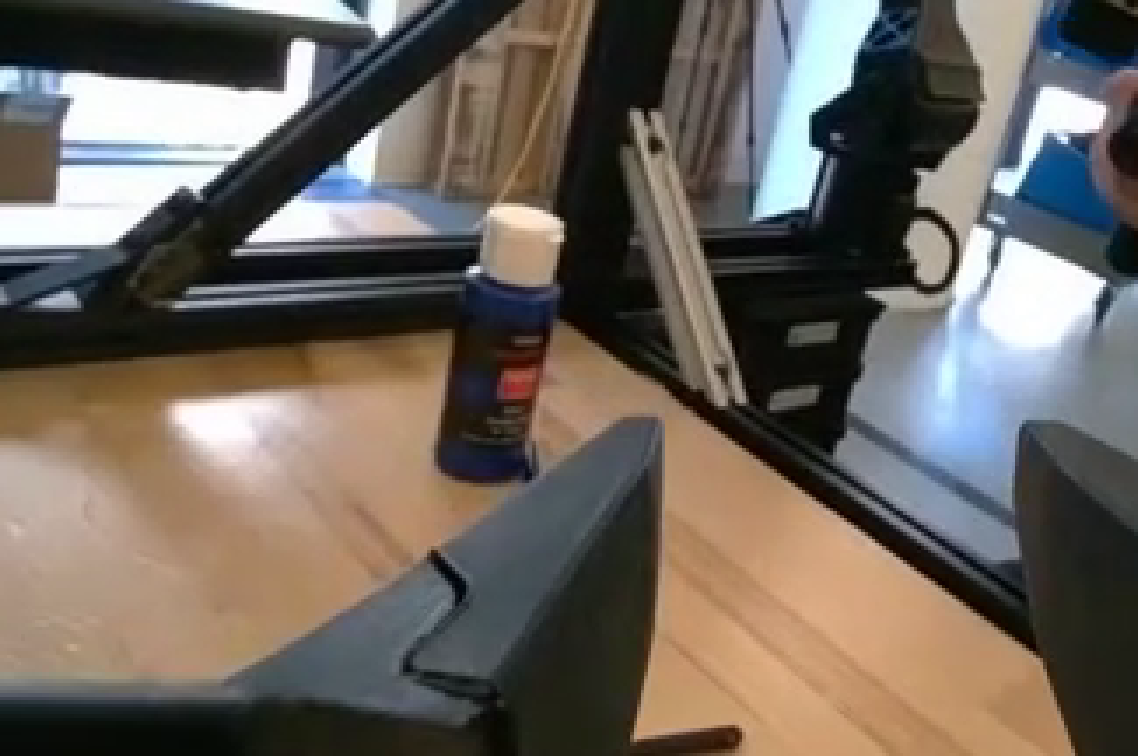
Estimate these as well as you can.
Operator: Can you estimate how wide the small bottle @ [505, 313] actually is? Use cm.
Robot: 3.1 cm.
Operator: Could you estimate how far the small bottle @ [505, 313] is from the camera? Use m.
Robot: 0.393 m.
